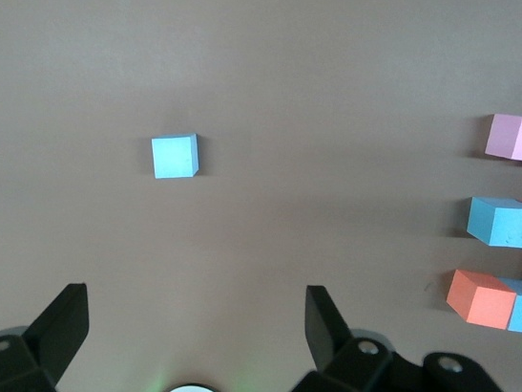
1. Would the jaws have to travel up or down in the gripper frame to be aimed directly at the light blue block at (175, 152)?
up
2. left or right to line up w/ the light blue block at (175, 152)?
left
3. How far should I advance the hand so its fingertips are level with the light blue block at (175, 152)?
approx. 0.401 meters
